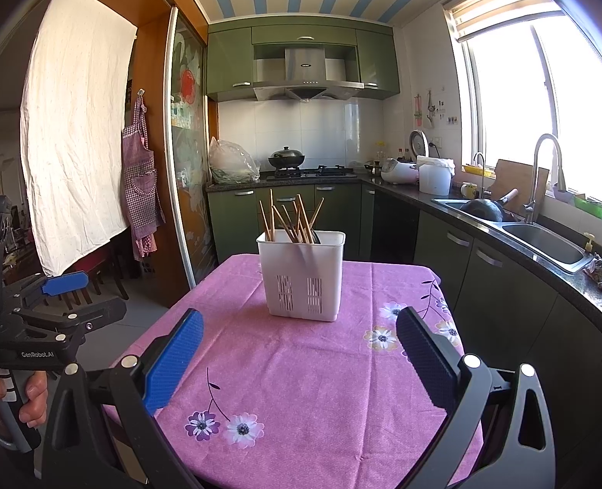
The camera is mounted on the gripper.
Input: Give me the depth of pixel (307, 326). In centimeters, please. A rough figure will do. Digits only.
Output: 41
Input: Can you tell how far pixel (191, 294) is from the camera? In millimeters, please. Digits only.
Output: 517
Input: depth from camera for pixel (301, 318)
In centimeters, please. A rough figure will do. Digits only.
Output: 43
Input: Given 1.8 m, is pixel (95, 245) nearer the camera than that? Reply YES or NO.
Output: YES.
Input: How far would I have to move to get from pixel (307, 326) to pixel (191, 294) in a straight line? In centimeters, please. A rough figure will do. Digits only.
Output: 30
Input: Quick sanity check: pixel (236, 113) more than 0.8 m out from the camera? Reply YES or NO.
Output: YES.
